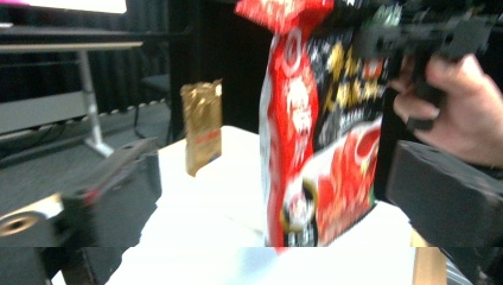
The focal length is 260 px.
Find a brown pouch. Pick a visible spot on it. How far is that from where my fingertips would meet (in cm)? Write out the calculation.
Where the fingertips would meet: pixel (273, 160), depth ≈ 11.4 cm
Brown pouch: pixel (202, 94), depth ≈ 41.2 cm
Forward = object depth − fingertip depth = 41.2 − 11.4 = 29.8 cm
Right of the fingertips ≈ -8.9 cm
Down from the fingertips ≈ -8.5 cm
Straight-line distance = √(forward² + right² + down²) = √(29.8² + (-8.9)² + (-8.5)²) = 32.2 cm
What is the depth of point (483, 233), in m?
0.06
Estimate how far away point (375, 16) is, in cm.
19.3
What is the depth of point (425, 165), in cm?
7.7
